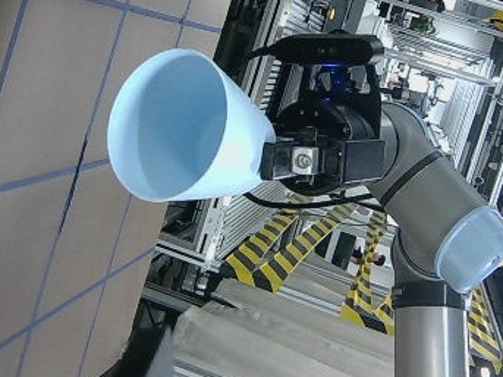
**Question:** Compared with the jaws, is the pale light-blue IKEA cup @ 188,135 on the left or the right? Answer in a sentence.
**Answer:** The pale light-blue IKEA cup @ 188,135 is positioned to the gripper's left.

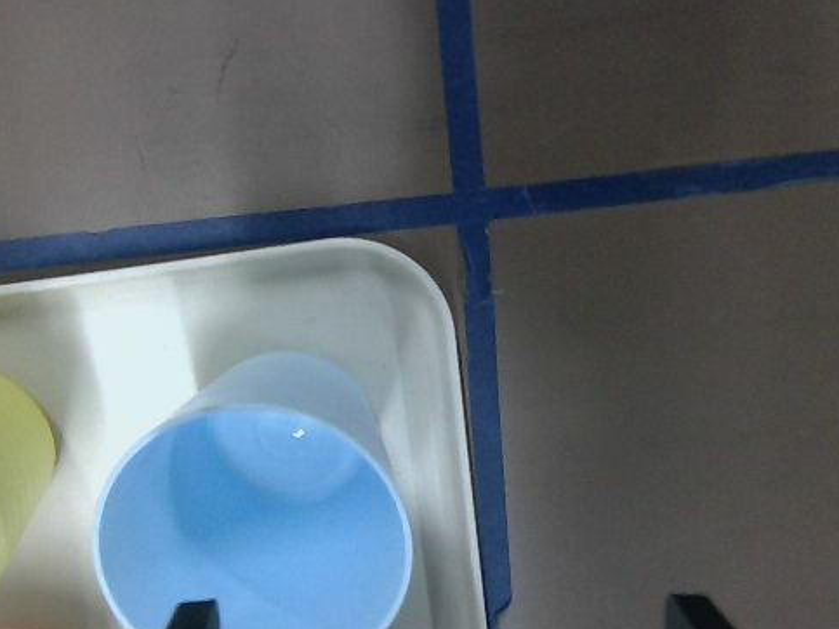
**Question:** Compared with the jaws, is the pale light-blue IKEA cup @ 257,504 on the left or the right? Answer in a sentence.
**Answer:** The pale light-blue IKEA cup @ 257,504 is positioned to the gripper's left.

